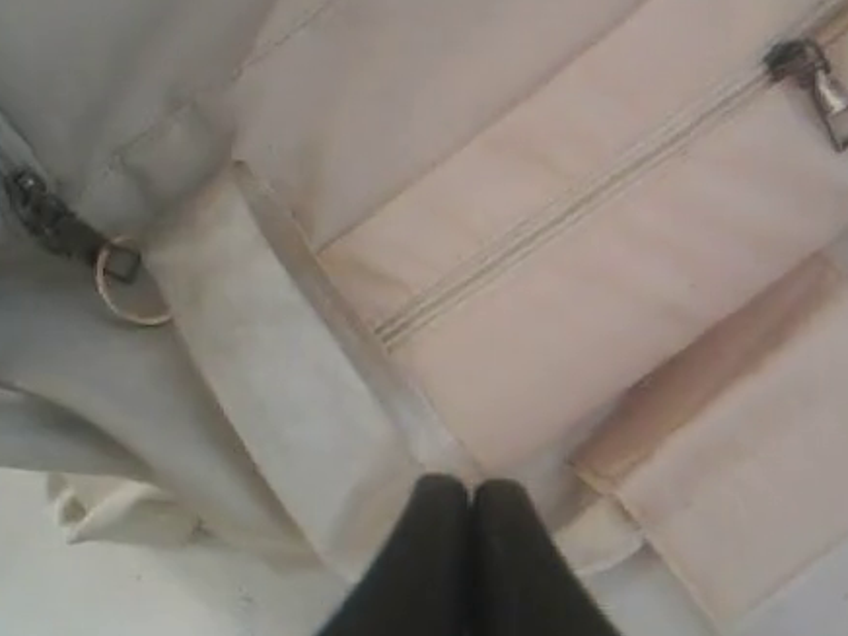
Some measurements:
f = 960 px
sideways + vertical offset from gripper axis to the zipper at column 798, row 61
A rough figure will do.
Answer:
Lining up the fingers on the zipper at column 798, row 61 means moving them 4 inches right and 2 inches up.
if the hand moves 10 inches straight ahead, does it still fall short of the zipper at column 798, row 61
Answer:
no
